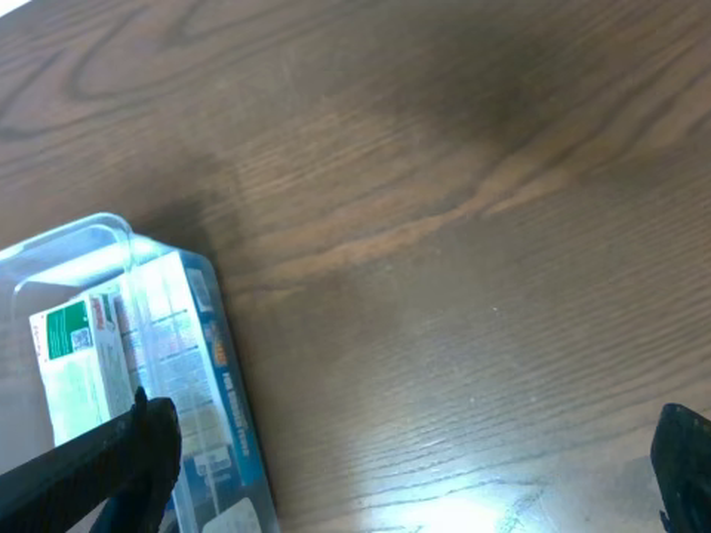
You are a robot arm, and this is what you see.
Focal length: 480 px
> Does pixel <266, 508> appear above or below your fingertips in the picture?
Below.
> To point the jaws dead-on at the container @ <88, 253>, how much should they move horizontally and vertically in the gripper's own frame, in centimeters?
Left 21.6 centimeters, down 5.2 centimeters.
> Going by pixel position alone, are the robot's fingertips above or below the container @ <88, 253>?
Below.
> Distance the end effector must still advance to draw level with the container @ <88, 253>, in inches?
8.4 inches.
